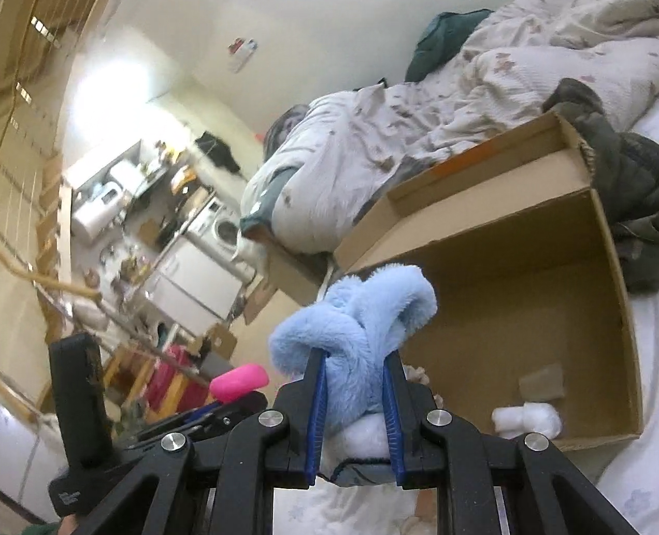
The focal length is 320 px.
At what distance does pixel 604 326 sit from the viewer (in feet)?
0.667

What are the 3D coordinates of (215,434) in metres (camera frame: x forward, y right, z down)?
(0.173, -0.074, 0.104)

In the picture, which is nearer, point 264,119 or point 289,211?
point 289,211

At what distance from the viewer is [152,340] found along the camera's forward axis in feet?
7.412

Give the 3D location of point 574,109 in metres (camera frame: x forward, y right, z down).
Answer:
(0.219, 0.240, -0.164)

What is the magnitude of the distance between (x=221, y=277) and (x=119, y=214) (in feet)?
4.198

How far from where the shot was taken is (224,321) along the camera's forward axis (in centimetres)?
272.5

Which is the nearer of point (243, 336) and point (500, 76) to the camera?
point (500, 76)

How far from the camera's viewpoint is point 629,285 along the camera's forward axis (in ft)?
0.665

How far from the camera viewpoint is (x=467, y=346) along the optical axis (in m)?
0.317

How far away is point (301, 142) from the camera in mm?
960

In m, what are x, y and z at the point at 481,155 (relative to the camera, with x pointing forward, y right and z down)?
(0.370, 0.198, -0.151)

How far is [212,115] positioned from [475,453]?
4005 millimetres

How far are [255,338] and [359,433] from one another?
2111 millimetres

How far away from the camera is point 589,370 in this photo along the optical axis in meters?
0.199

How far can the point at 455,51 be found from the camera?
1.091 m

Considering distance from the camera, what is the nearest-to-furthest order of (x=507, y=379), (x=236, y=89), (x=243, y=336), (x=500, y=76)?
1. (x=507, y=379)
2. (x=500, y=76)
3. (x=236, y=89)
4. (x=243, y=336)

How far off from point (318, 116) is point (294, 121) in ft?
0.545

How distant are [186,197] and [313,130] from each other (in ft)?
8.370

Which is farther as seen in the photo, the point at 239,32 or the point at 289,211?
the point at 239,32

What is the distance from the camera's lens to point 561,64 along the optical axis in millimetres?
336

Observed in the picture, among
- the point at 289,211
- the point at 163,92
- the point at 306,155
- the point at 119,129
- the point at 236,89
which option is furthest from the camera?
the point at 163,92
